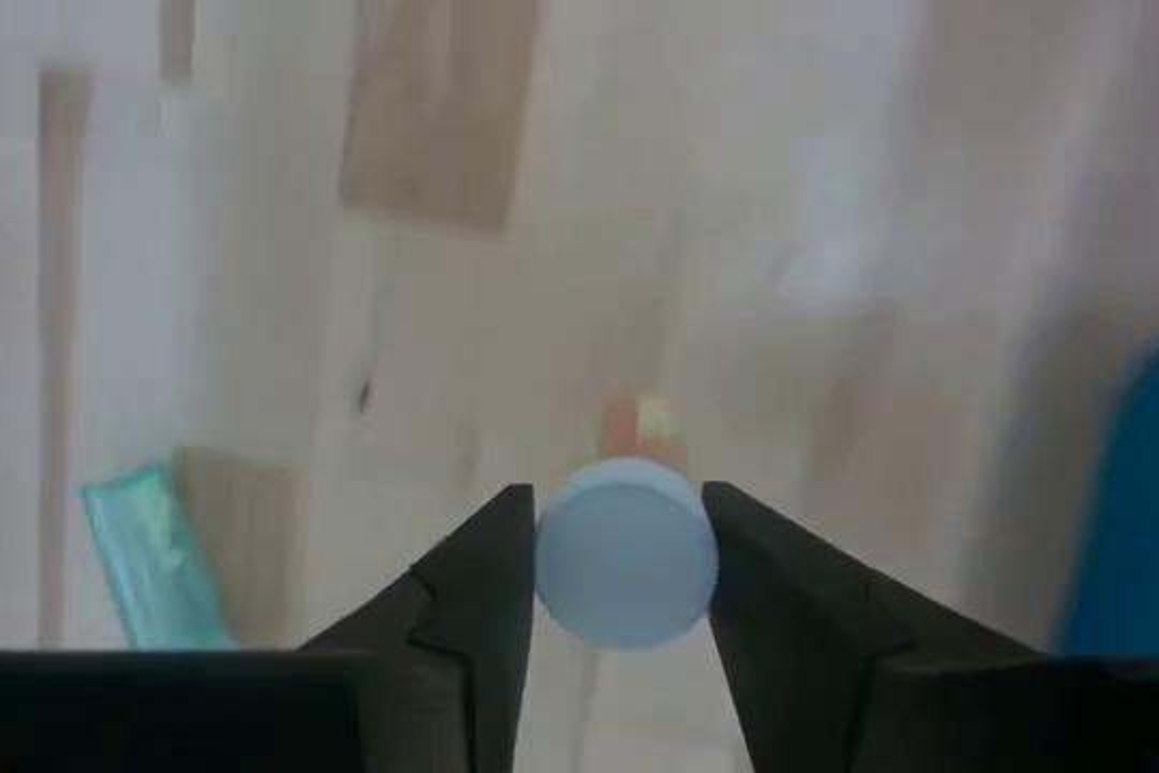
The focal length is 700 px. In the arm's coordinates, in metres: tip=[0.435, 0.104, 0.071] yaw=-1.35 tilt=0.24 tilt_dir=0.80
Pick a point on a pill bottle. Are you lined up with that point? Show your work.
Pill bottle: pixel (619, 557)
Going straight down, the gripper lands at: (619, 512)
Error right in the picture ≈ 0.001 m
Error up in the picture ≈ -0.002 m
Picture right, in the arm's axes = (cos(yaw), sin(yaw)) = (cos(-1.35), sin(-1.35)) = (0.219, -0.976)
Picture up, in the arm's axes = (-sin(yaw), cos(yaw)) = (0.976, 0.219)
Move = error right × picture right + error up × picture up = 0.001 × (0.219, -0.976) + (-0.002) × (0.976, 0.219) = (-0.002, -0.001) m
Goal = tip + move = (0.435, 0.104) + (-0.002, -0.001) = (0.433, 0.103) m
Distance to move = √((-0.002)² + (-0.001)²) = 0.002 m
Lined up (within 0.02 m)? 0.002 < 0.02, so yes
